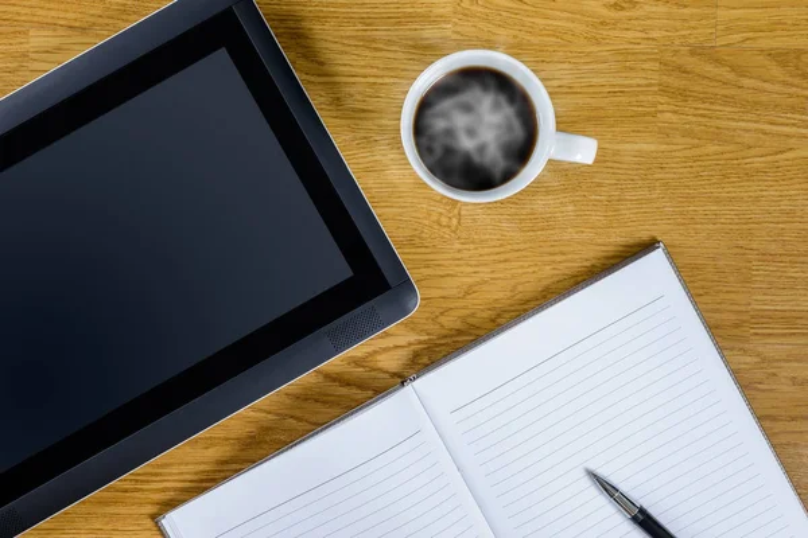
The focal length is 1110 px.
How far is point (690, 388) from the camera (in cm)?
66.7
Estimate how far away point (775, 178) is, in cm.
66.0
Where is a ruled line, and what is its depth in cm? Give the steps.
Pixel: (618, 441)
Opposite edges: (497, 495), (715, 404)
Span in the image = sqrt((715 - 497)**2 + (495 - 404)**2) = 236 px
True span ~ 14.2 cm
Distance from the camera = focal length * true span / span in the image = 1110 * 14.2 / 236 = 66.8 cm
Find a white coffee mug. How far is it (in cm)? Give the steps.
Pixel: (543, 117)
Opposite edges: (407, 96), (594, 156)
Span in the image = sqrt((594 - 407)**2 + (156 - 96)**2) = 196 px
True span ~ 10.8 cm
Distance from the camera = focal length * true span / span in the image = 1110 * 10.8 / 196 = 61.2 cm
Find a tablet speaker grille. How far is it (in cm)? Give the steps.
Pixel: (356, 328)
Opposite edges: (331, 343), (379, 315)
Span in the image = sqrt((379 - 331)**2 + (343 - 315)**2) = 56 px
True span ~ 2.9 cm
Distance from the camera = focal length * true span / span in the image = 1110 * 2.9 / 56 = 57.5 cm
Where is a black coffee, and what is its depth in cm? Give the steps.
Pixel: (476, 128)
Opposite edges: (424, 164), (525, 92)
Span in the image = sqrt((525 - 424)**2 + (164 - 92)**2) = 124 px
True span ~ 7.0 cm
Distance from the camera = focal length * true span / span in the image = 1110 * 7.0 / 124 = 62.7 cm
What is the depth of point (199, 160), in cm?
57.4
